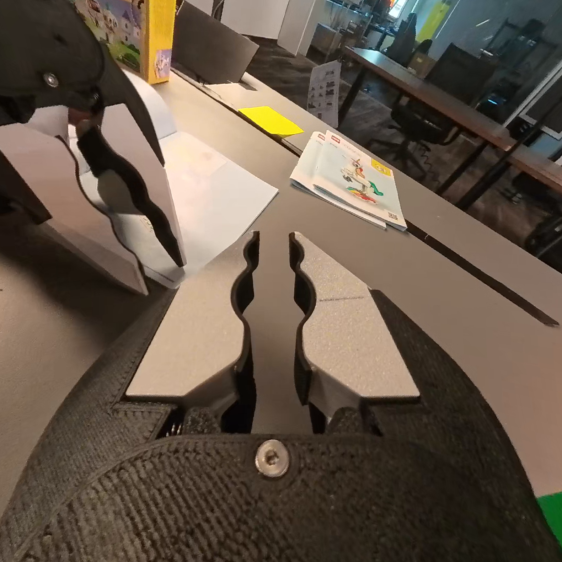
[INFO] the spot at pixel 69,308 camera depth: 157 millimeters.
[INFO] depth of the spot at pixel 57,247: 175 millimeters.
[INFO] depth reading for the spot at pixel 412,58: 4732 millimeters.
